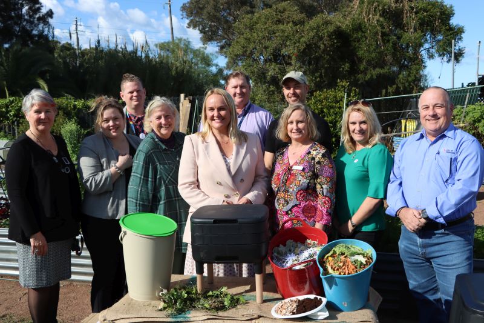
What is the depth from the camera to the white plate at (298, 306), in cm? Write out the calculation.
Edges: (270, 311), (326, 302)
Actual size across the view ≈ 28.3 cm
Size in the image = √((326 - 270)² + (311 - 302)²) = 57 px
Focal length ≈ 440 px
Distance from the camera = focal length · actual size / size in the image = 440 · 28.3 / 57 = 218.5 cm
